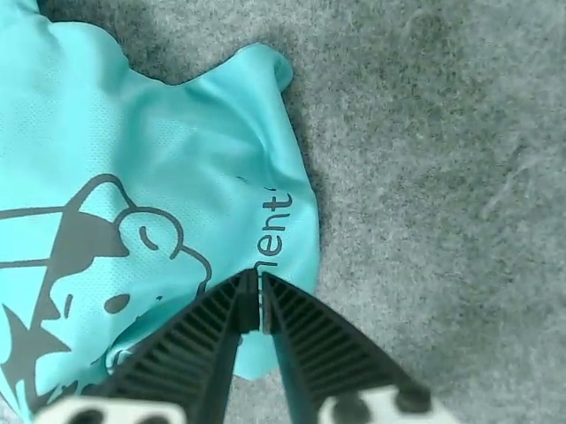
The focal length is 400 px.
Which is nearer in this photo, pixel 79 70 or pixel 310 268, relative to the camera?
pixel 79 70

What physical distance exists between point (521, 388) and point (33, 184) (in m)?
0.29

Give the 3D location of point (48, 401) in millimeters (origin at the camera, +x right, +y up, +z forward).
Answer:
(-93, -75, 158)

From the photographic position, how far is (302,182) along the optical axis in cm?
20.4

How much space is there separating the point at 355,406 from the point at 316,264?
13.4 cm

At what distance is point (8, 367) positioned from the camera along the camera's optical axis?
156 mm

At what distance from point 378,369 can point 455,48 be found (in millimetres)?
189

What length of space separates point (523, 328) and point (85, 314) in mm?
244

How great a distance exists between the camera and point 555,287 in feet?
0.78

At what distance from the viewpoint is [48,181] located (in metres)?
0.15

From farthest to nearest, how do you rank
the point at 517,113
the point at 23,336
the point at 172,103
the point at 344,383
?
the point at 517,113 > the point at 172,103 > the point at 23,336 > the point at 344,383

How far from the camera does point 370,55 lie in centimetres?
21.6

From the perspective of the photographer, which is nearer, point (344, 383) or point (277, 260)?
point (344, 383)

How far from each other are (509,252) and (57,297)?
9.23 inches

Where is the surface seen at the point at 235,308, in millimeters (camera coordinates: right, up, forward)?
(-13, -27, 114)

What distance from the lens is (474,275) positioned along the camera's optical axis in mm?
239

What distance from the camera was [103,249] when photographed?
0.504 ft

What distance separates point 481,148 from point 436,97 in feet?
0.13

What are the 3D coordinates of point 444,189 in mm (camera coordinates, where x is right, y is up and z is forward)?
(93, 14, 229)

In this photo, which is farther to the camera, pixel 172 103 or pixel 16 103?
pixel 172 103

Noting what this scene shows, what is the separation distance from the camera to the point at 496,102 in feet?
0.71

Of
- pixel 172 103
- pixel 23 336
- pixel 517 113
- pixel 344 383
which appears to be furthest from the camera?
pixel 517 113

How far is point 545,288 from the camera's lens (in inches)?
9.41
